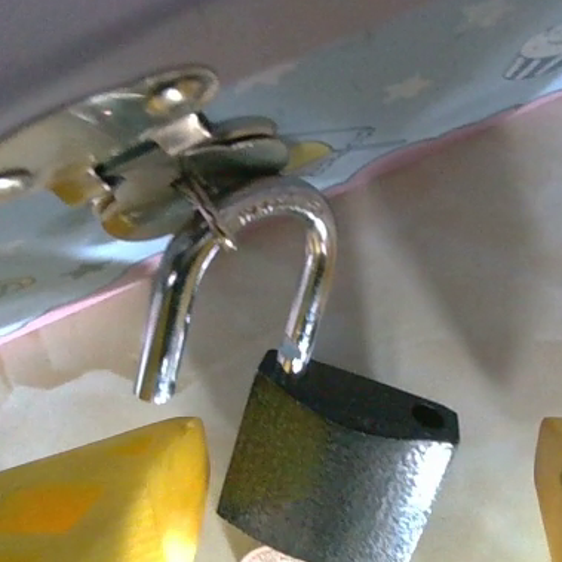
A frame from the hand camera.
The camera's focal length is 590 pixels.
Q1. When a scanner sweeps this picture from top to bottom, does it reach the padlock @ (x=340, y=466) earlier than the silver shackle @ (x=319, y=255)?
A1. no

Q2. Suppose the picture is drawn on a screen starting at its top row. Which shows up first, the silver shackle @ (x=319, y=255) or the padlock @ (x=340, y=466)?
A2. the silver shackle

